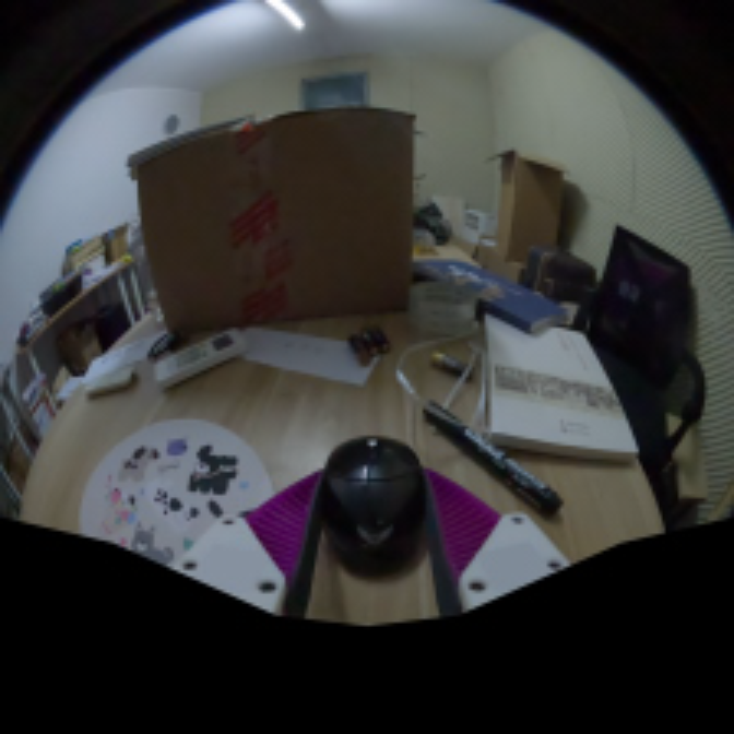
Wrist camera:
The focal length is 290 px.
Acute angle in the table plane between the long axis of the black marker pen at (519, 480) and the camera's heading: 35 deg
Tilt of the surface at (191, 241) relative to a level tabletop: 89 deg
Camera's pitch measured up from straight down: 55 deg
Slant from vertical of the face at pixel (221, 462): 90 deg
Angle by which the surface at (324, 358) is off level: 1 deg
